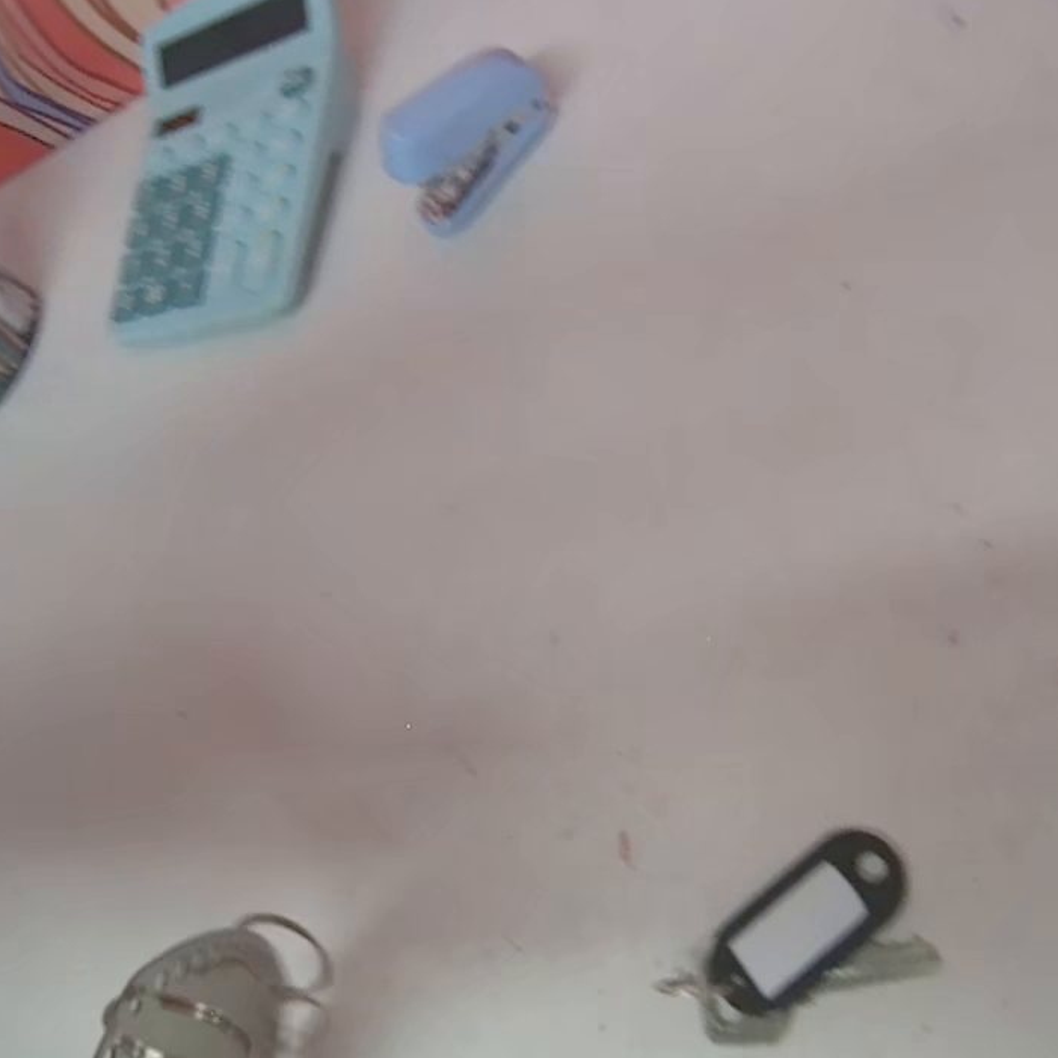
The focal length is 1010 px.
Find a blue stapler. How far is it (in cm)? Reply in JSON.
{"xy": [464, 129], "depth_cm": 36.6}
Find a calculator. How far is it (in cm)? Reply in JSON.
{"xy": [242, 53], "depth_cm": 45.2}
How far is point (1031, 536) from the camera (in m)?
0.240
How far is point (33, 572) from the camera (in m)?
0.460
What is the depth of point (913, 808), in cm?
23.2
